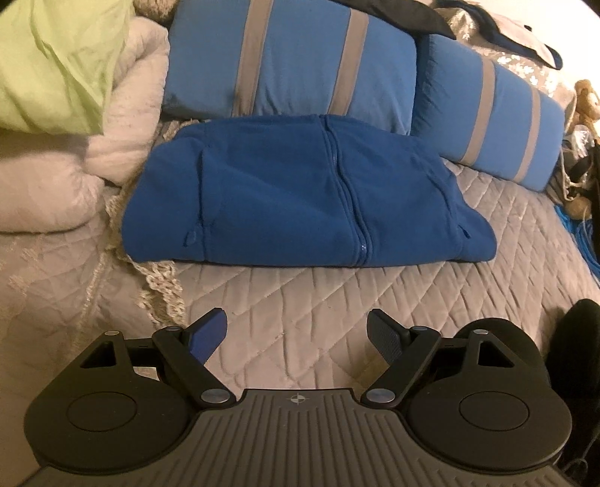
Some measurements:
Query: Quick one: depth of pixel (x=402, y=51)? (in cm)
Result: roughly 46 centimetres
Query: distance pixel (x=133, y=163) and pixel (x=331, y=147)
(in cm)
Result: roughly 30 centimetres
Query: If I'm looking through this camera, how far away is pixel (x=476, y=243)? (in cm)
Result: roughly 34 centimetres
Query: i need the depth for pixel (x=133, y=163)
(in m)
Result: roughly 0.36 metres
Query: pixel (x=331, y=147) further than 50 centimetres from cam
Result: no
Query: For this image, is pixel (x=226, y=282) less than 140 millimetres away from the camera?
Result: no
